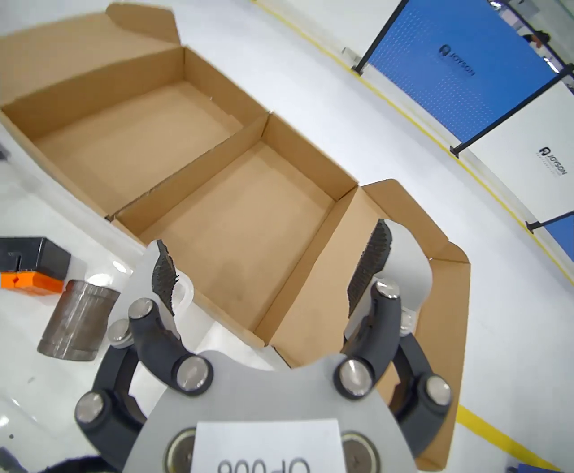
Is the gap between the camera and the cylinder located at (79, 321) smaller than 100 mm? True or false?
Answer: false
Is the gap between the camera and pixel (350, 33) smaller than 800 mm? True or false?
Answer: false
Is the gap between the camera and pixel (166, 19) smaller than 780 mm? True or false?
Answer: true
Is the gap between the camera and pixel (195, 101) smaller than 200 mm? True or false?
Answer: false
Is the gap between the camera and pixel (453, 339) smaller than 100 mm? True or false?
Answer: false
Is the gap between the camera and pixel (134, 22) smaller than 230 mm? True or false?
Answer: false
